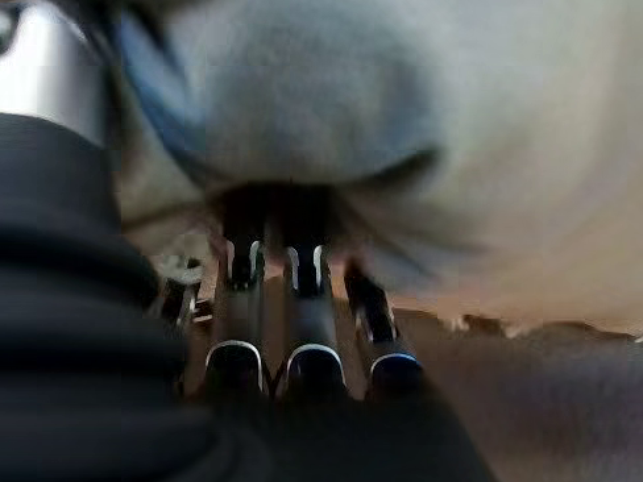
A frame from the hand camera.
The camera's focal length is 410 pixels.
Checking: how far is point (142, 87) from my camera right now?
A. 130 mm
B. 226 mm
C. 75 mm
C
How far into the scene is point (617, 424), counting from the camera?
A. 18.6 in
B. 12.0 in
B
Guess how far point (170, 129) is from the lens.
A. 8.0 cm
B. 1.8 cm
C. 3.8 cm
A
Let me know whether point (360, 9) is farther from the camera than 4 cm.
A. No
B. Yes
B
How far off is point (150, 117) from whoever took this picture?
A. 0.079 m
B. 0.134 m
A
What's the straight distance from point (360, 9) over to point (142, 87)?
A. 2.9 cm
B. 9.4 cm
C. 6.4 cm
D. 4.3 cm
D
